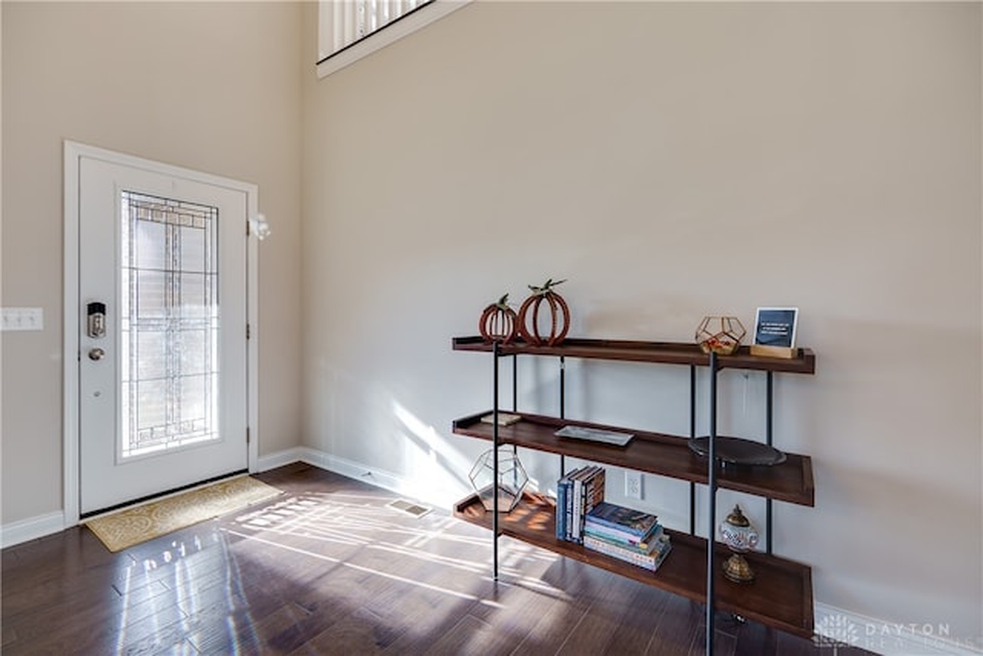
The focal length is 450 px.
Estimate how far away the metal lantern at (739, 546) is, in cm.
160.6
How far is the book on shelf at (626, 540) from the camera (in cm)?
176.6
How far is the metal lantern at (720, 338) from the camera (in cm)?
182.7
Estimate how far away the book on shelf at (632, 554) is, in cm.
174.7
